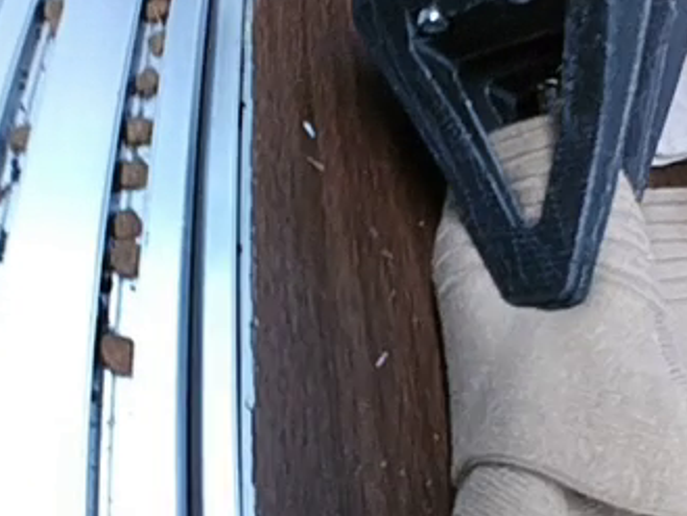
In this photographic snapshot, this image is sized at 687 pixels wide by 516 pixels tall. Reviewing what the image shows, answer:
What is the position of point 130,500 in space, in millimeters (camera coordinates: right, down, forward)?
(-40, 45, 124)

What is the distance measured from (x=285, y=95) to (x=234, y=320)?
67 mm

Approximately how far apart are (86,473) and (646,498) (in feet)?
0.33

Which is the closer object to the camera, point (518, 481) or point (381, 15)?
point (518, 481)

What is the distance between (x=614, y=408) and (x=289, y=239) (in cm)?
8.2

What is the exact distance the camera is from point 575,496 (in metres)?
0.11

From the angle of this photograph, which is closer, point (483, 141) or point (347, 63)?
point (483, 141)

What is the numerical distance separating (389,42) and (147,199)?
65 millimetres

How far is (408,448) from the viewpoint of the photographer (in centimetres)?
14.2

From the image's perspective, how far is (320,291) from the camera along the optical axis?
0.512 feet

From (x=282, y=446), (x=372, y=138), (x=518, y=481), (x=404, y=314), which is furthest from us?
(x=372, y=138)

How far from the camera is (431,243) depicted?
0.17 m

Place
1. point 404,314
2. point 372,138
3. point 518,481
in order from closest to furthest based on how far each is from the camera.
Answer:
point 518,481 → point 404,314 → point 372,138

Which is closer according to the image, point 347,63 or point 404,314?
point 404,314

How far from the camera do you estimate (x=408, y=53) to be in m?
0.15

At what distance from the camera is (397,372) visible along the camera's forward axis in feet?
0.49

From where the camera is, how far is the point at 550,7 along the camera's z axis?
0.14 metres

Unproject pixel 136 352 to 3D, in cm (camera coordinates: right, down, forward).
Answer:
(-4.2, 1.9, 13.9)

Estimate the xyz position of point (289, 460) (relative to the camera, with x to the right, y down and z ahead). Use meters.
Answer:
(-0.011, 0.039, 0.135)

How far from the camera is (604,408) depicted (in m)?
0.11

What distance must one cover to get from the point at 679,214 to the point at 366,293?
3.80 inches

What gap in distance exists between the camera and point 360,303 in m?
0.16

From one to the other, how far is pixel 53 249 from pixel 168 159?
0.04 metres
